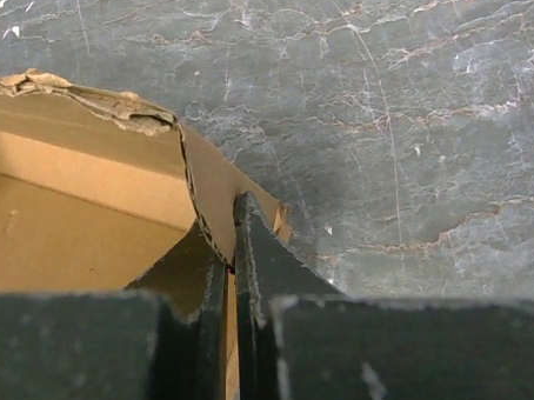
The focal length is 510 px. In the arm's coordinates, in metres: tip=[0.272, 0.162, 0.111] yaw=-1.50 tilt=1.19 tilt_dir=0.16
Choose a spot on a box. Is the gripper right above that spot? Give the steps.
Box: at (40, 181)
Spot straight below the gripper: (278, 240)
Error right in the image: about -0.123 m
Error up in the image: about 0.031 m
Image right, in the arm's axes = (cos(yaw), sin(yaw)) = (cos(-1.50), sin(-1.50)) = (0.071, -0.997)
Image up, in the arm's axes = (-sin(yaw), cos(yaw)) = (0.997, 0.071)
Move = error right * image right + error up * image up = -0.123 * (0.071, -0.997) + 0.031 * (0.997, 0.071) = (0.022, 0.125) m
Goal = tip + move = (0.272, 0.162) + (0.022, 0.125) = (0.294, 0.287) m
Length of the move = sqrt(0.022^2 + 0.125^2) = 0.127 m
Lined up (within 0.02 m)? 0.127 >= 0.02, so no
